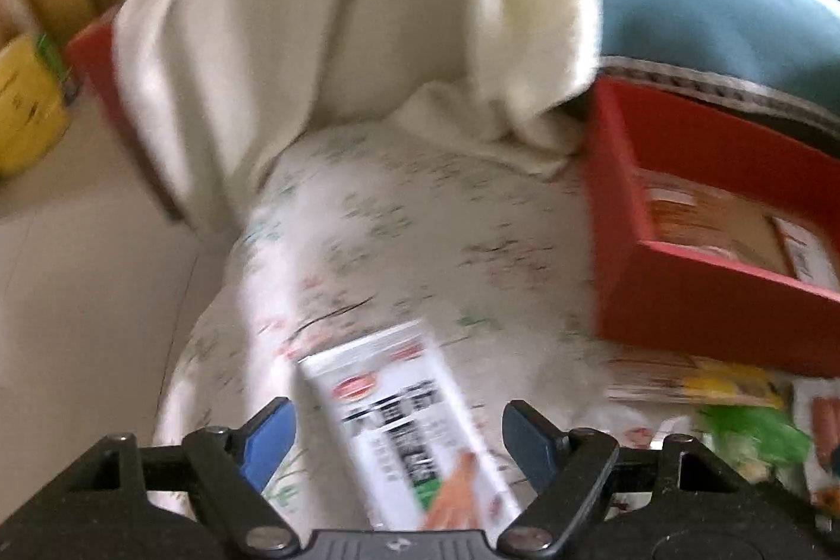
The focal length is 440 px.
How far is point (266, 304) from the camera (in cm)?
22.8
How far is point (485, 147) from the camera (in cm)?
29.7
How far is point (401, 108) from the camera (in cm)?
31.9
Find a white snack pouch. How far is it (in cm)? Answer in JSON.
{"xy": [389, 394], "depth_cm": 20.4}
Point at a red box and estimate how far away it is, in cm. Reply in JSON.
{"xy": [663, 295], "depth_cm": 16.9}
